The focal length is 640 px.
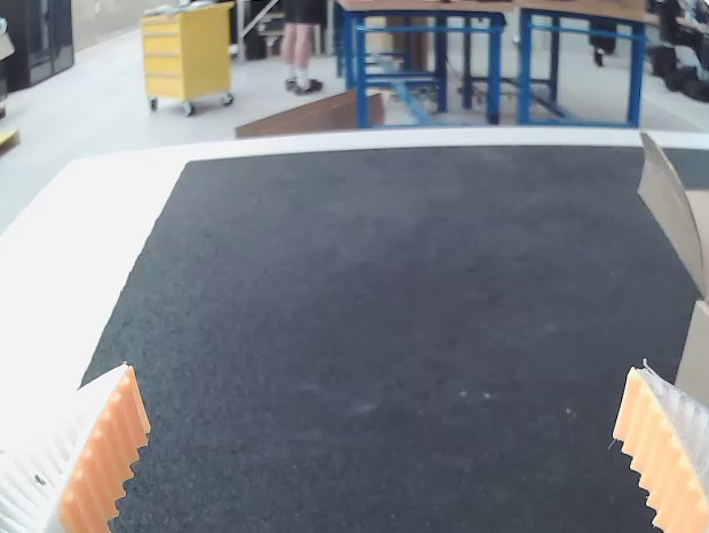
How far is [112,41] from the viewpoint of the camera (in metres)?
8.373

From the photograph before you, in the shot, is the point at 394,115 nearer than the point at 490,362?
No

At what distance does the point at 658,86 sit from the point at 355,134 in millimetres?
6541

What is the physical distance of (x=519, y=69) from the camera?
300.9 cm

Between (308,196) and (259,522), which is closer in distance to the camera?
(259,522)

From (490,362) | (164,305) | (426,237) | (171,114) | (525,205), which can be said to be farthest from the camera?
(171,114)

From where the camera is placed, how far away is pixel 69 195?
858 mm

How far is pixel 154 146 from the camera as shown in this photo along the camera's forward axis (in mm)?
4186

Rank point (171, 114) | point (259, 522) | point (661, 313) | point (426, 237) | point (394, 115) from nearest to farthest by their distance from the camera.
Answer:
1. point (259, 522)
2. point (661, 313)
3. point (426, 237)
4. point (394, 115)
5. point (171, 114)

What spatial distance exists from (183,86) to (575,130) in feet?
14.445

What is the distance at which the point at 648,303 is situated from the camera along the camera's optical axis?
20.51 inches

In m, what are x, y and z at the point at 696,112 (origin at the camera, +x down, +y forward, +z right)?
(-1.530, 5.186, 3.317)

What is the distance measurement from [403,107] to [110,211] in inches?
137.96

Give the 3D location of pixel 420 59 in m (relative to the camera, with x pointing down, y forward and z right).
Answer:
(-1.723, 4.983, 0.536)

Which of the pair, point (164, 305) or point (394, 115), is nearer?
point (164, 305)

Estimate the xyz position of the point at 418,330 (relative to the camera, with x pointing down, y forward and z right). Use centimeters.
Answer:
(5.1, 49.9, 5.1)

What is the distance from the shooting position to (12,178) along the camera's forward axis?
3867 mm

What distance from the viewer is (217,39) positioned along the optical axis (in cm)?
494.0

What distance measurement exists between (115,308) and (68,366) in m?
0.090

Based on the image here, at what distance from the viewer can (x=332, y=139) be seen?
1.031m

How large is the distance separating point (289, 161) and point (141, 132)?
13.445ft

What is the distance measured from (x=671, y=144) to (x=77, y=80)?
8.482m

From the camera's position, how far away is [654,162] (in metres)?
0.371
